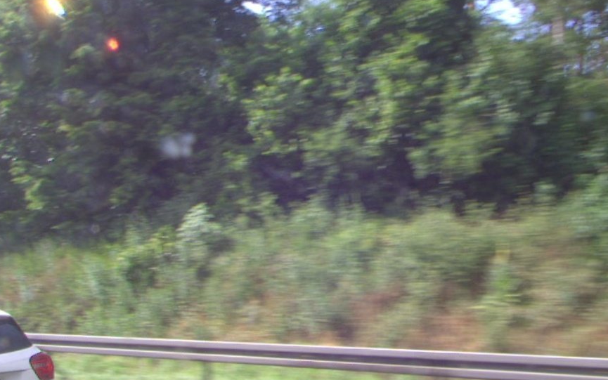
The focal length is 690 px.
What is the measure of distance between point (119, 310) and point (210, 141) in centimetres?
684

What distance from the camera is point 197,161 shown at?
21.1 m

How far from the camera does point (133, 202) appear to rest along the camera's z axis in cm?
2278

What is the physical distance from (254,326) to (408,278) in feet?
10.9

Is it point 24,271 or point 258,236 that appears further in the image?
point 24,271

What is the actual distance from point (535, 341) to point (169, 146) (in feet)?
43.4

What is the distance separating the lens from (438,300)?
12.5 m

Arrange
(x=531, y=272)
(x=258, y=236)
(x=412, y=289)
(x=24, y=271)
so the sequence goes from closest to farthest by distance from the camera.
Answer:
(x=531, y=272)
(x=412, y=289)
(x=258, y=236)
(x=24, y=271)

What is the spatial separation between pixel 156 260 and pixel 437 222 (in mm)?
8039

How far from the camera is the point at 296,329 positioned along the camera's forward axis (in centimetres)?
1360

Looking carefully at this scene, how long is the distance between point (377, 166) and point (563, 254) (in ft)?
21.3

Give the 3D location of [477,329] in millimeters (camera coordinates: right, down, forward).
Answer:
(2990, 2280, 11545)

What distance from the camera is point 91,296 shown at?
1839 cm

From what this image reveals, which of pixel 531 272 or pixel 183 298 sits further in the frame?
pixel 183 298

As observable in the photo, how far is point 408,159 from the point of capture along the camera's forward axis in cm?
1828

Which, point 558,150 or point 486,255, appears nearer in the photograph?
point 486,255

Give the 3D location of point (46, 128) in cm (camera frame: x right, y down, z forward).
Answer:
(-923, -204, 2589)

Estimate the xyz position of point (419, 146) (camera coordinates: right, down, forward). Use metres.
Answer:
(3.20, -1.13, 19.05)

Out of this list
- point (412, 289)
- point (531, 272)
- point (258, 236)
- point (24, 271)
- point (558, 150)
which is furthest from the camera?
point (24, 271)

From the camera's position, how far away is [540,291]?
37.5 ft

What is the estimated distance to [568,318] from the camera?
11.0 meters

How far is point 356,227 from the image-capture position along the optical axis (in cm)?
1578

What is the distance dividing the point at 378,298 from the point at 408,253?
1.04 m
